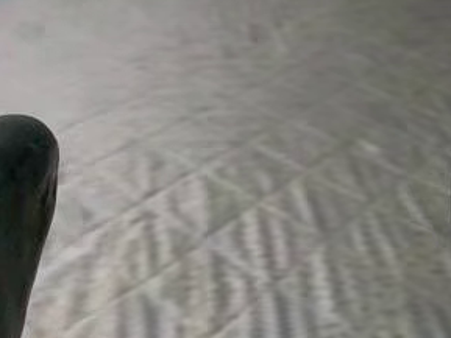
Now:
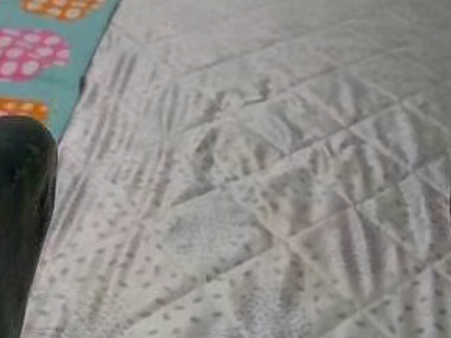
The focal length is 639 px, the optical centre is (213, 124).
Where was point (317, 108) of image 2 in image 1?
[112, 186]
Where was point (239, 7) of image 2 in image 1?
[45, 88]
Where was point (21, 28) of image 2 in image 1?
out of view
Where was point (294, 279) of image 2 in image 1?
out of view
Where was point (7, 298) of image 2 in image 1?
on the gripper
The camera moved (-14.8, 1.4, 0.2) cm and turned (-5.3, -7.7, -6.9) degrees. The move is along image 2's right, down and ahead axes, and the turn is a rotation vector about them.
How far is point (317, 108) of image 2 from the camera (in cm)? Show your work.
Same point in image 1: (112, 186)
Lens distortion: small
Without the rotation = (112, 186) rotated by (5.3, 7.7, 6.9) degrees = (196, 119)
Shift in x = 196 - 317 = -121 px
Pixels from centre = 196 - 213 = -17 px
Depth = (focal length * move right - pixels from centre * move ahead) / shift = (639 * (-14.8) - (-17) * 0.2) / (-121) = (-9457.2 - (-3.4)) / (-121) = -9453.8 / (-121) = 78.1 cm
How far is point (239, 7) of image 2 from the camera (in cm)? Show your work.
Same point in image 1: (45, 88)
Lens distortion: small
Without the rotation = (45, 88) rotated by (5.3, 7.7, 6.9) degrees = (142, 15)
Shift in x = 142 - 239 = -97 px
Pixels from centre = 142 - 213 = -71 px
Depth = (focal length * move right - pixels from centre * move ahead) / shift = (639 * (-14.8) - (-71) * 0.2) / (-97) = (-9457.2 - (-14.2)) / (-97) = -9443 / (-97) = 97.4 cm
